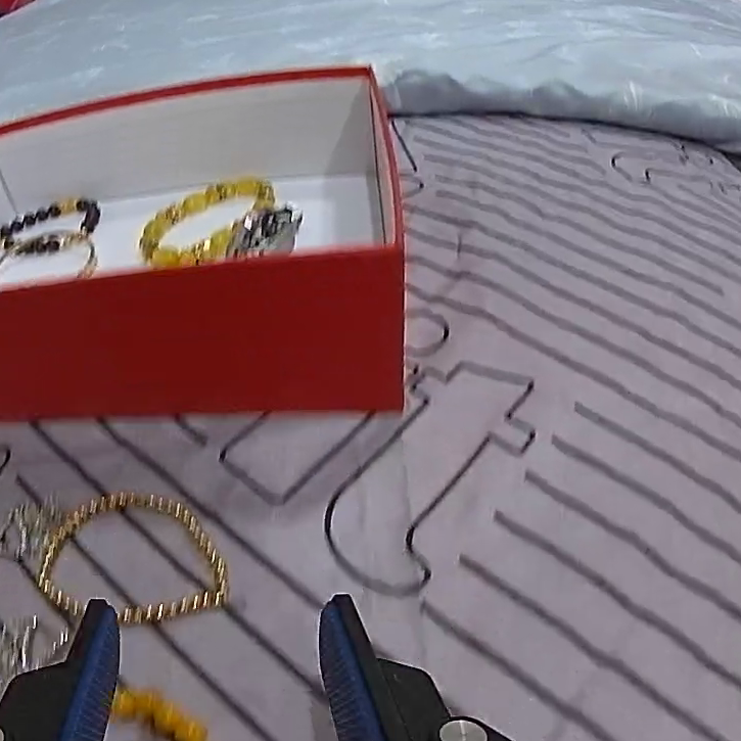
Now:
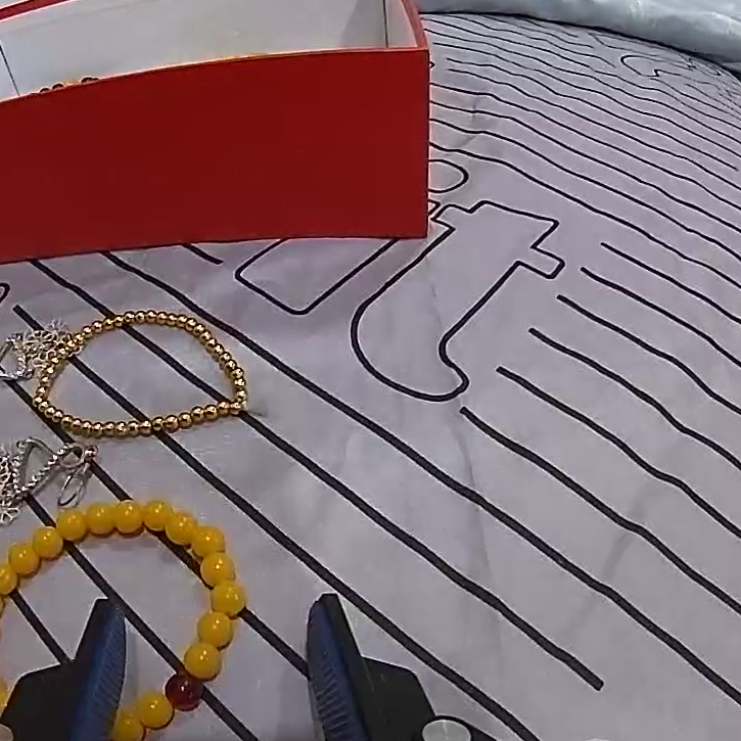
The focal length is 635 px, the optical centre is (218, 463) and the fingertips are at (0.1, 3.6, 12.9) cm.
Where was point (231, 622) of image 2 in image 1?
out of view
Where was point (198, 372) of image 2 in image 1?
[185, 561]
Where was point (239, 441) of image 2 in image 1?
[221, 635]
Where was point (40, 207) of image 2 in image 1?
[36, 381]
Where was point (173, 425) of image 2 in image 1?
[161, 615]
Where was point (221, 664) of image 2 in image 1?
out of view
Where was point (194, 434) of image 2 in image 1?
[180, 626]
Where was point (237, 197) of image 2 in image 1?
[221, 380]
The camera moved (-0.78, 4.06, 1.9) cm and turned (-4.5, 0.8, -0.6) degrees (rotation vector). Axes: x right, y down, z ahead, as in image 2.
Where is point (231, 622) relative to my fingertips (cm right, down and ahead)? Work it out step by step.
Same point in image 1: out of view, so can't triangulate
Depth ≈ 13.3 cm
Right of the camera = (x - centre x) * depth / focal length = (231 - 218) * 13.3 / 635 = 0.3 cm
Down from the camera = (y - centre y) * depth / focal length = (622 - 463) * 13.3 / 635 = 3.3 cm
Offset = (right, down, depth) - fingertips = (0.3, 3.3, 13.3) - (0.1, 3.6, 12.9) = (0.2, -0.3, 0.4) cm
Between the fingers? yes
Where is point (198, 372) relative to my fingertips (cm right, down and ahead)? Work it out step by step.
Same point in image 1: (185, 561)
Lens distortion: small
Without the rotation = (185, 561) rotated by (4.5, -0.8, 0.6) degrees = (176, 510)
Disparity in y = 510 - 372 = 138 px
Pixels from centre = 510 - 463 = 47 px
Depth = (focal length * move down - pixels from centre * move ahead) / disparity = (635 * 4.06 - 47 * 1.9) / 138 = (2578.1 - 89.3) / 138 = 2488.8 / 138 = 18.0 cm
Right of the camera = (x - centre x) * depth / focal length = (198 - 218) * 18.0 / 635 = -0.6 cm
Down from the camera = (y - centre y) * depth / focal length = (372 - 463) * 18.0 / 635 = -2.6 cm
Offset = (right, down, depth) - fingertips = (-0.6, -2.6, 18.0) - (0.1, 3.6, 12.9) = (-0.7, -6.2, 5.1) cm
Between the fingers? no
